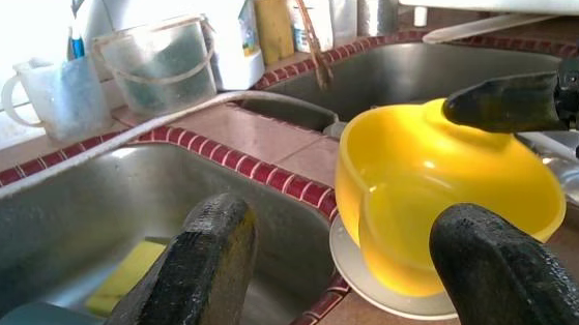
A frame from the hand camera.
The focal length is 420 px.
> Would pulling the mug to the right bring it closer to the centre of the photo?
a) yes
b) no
a
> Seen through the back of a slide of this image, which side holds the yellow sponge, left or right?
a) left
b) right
b
